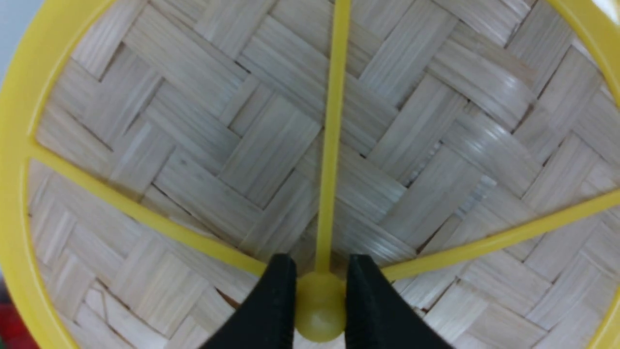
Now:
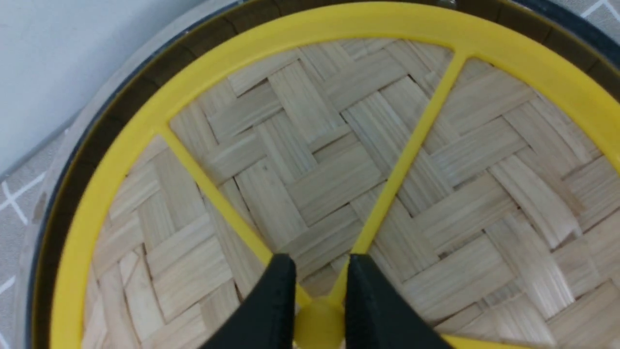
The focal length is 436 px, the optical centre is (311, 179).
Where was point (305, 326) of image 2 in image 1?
moved
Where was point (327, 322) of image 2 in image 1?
moved
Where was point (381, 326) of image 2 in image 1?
on the gripper
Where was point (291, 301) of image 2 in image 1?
on the gripper
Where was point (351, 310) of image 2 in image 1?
on the gripper
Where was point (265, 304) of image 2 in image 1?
on the gripper
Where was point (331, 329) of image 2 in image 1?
moved
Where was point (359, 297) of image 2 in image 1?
on the gripper
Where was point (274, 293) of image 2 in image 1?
on the gripper
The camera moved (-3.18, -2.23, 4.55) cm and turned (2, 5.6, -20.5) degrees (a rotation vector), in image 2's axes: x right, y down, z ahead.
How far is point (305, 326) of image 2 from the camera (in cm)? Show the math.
In image 1: it moved, so can't triangulate
Depth ≈ 10.9 cm
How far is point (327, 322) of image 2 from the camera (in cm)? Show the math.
In image 1: it moved, so can't triangulate
Depth ≈ 11.0 cm
